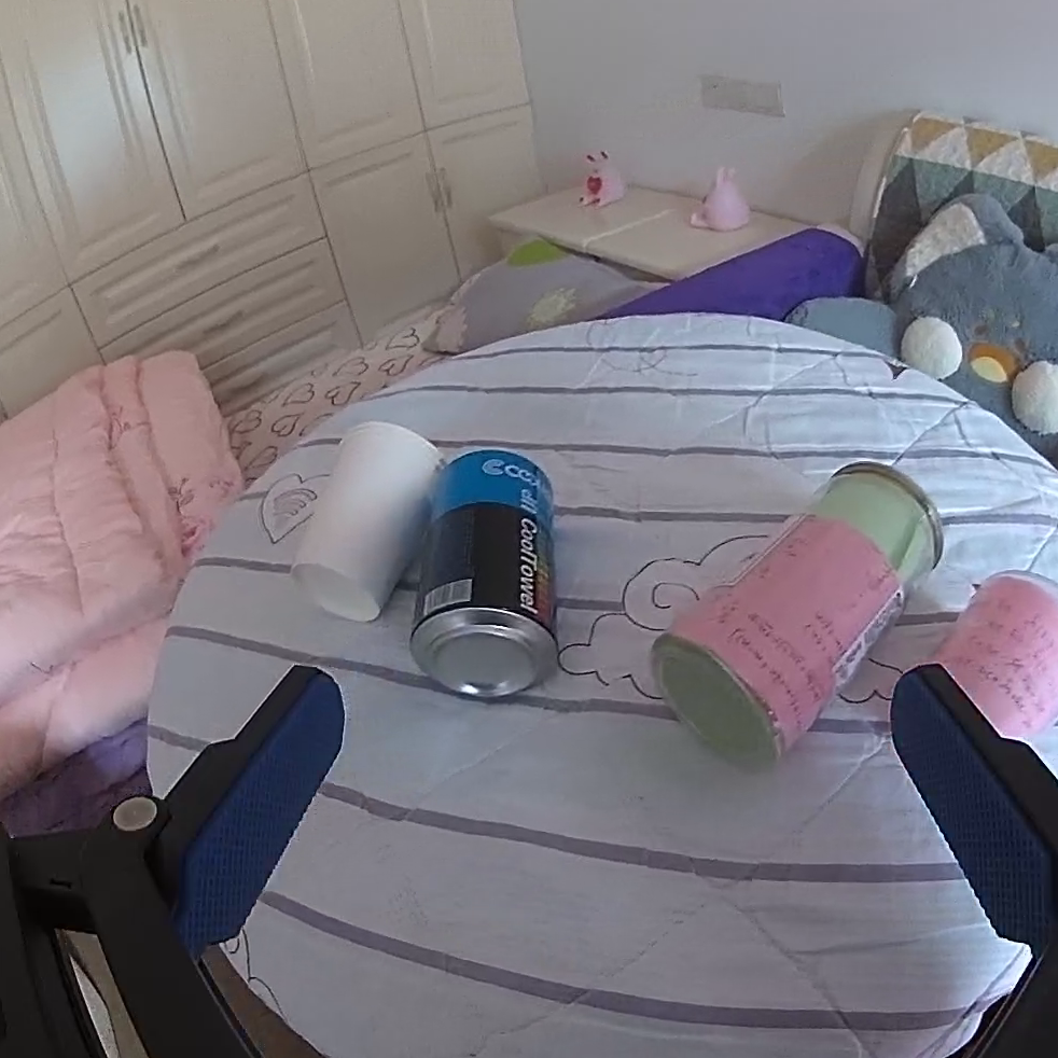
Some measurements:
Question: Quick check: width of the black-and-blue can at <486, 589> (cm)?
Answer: Approx. 6.0 centimetres

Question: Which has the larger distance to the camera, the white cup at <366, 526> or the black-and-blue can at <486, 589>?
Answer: The white cup

